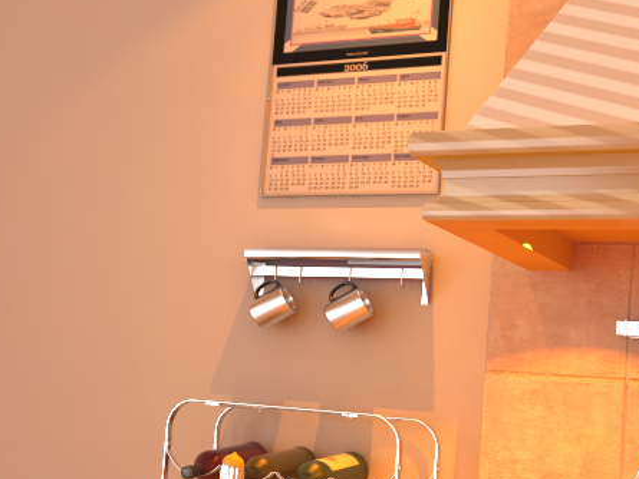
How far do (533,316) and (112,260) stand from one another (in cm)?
108

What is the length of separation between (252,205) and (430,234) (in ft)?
1.41

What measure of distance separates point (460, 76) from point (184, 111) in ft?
2.20

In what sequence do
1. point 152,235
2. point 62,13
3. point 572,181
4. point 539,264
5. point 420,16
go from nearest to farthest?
point 572,181
point 539,264
point 420,16
point 152,235
point 62,13

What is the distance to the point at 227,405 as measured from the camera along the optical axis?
2.54 m

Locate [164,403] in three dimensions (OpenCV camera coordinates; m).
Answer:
(-0.35, 0.37, 2.87)

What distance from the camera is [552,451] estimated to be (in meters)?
2.33

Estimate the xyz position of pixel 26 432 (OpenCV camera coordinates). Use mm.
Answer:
(-710, 469, 3029)

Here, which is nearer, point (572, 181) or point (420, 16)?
point (572, 181)

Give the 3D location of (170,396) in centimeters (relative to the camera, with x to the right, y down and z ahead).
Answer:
(-34, 36, 287)

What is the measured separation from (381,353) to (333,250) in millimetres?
236

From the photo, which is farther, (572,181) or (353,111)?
(353,111)

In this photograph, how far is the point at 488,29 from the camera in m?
2.68

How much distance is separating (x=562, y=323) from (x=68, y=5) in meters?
1.54

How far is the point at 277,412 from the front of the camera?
9.01ft

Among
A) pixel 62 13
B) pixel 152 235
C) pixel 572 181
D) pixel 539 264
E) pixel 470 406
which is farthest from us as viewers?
pixel 62 13

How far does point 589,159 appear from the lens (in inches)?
73.0

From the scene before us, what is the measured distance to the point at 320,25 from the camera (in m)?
2.86

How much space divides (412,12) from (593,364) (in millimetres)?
881

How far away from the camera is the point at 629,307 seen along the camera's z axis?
2.32 m

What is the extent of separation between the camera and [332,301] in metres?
2.65

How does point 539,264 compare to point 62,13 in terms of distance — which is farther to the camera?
point 62,13

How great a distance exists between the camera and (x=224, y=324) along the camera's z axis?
284 cm
